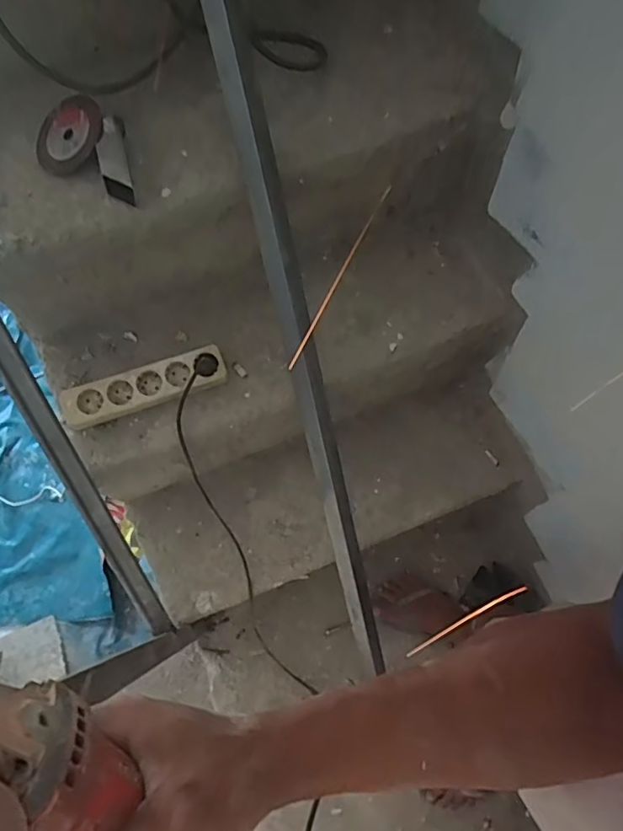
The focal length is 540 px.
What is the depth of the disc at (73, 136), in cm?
68.4
